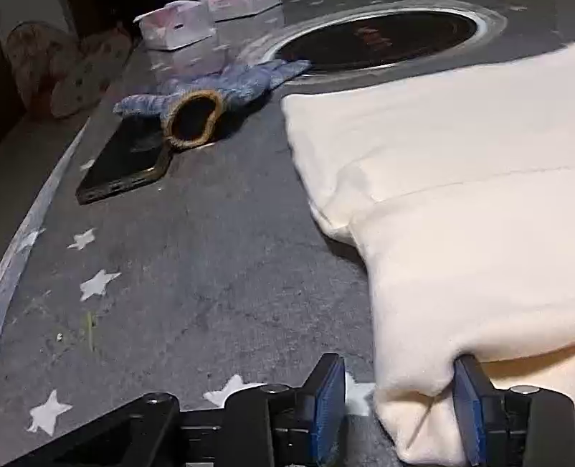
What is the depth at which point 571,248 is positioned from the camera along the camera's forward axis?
18.2 cm

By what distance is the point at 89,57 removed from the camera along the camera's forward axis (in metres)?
3.24

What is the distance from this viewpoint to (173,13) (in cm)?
76.2

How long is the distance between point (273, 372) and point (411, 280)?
0.210 feet

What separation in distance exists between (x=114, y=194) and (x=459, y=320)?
0.966 ft

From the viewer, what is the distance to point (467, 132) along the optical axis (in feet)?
1.02

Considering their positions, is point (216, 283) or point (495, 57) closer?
point (216, 283)

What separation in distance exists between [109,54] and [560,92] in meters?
3.44

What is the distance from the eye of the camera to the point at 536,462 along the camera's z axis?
2.72 inches

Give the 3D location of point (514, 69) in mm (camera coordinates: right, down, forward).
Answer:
(173, -130, 376)

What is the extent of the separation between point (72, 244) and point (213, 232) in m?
0.11

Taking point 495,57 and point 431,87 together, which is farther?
point 495,57

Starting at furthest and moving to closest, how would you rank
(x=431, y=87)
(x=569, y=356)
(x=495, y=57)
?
(x=495, y=57)
(x=431, y=87)
(x=569, y=356)

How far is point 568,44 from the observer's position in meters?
0.42

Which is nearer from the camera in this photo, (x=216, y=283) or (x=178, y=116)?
(x=216, y=283)

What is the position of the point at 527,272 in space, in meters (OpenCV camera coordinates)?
(0.086, 0.015, 0.179)

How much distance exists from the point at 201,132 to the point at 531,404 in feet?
1.18

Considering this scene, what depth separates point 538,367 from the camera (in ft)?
0.51

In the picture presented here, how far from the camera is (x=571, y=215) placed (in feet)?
0.64

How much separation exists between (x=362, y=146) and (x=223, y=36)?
520 mm

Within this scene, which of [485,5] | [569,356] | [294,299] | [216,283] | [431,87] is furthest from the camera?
[485,5]

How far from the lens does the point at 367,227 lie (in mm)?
227

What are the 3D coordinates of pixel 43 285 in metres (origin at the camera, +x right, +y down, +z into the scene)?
(-0.154, 0.031, 0.307)
